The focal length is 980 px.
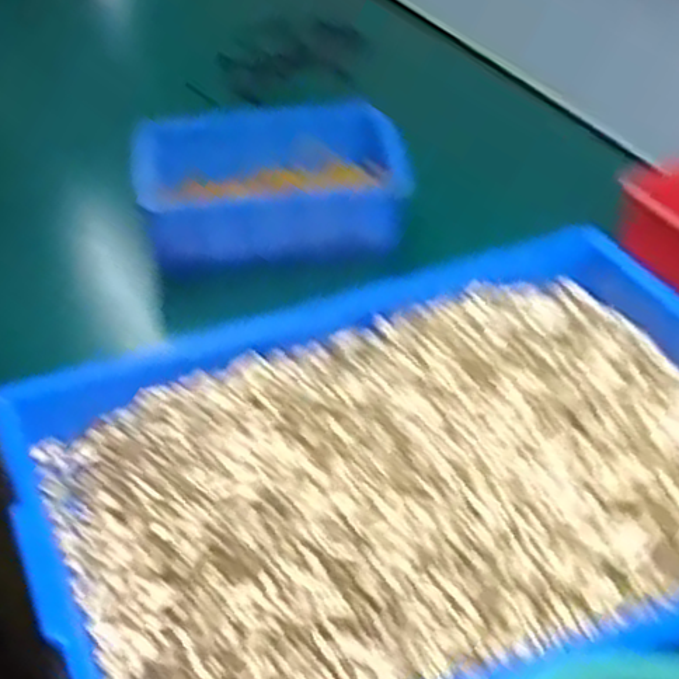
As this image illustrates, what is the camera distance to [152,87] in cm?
170.5

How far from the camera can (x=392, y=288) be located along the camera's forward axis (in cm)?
67.1

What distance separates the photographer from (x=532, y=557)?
498 millimetres

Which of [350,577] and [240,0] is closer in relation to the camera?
[350,577]

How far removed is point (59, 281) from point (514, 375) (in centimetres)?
124.9

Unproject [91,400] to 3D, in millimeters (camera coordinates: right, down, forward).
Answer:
(-156, 38, 600)

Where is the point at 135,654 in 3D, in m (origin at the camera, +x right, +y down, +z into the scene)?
(-0.100, 0.156, 0.466)

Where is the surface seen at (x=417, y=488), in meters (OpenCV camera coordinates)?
(0.038, 0.076, 0.502)

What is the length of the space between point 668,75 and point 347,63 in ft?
3.59

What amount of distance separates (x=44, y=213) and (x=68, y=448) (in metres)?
1.17

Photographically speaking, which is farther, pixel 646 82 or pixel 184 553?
pixel 646 82

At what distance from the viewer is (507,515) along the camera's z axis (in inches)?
20.05

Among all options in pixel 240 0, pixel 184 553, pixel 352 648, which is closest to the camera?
pixel 352 648

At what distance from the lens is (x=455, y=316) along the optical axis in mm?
641

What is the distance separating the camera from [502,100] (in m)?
1.08

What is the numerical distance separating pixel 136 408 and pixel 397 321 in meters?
0.18

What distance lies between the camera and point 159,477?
548 mm

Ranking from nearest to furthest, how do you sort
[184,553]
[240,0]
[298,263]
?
[184,553] → [298,263] → [240,0]

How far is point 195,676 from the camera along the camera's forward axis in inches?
17.49

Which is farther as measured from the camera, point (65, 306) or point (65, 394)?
point (65, 306)

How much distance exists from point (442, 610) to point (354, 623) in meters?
0.04

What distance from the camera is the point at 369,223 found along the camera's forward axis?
76.0 cm

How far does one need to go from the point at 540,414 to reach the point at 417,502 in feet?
0.34
